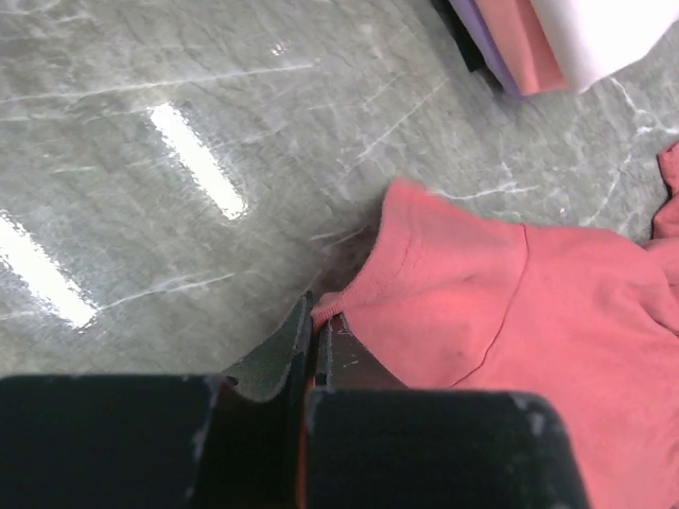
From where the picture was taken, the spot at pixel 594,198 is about 339 millimetres away.
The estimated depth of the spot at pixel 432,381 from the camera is 262 millimetres.
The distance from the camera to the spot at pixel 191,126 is 221 millimetres.
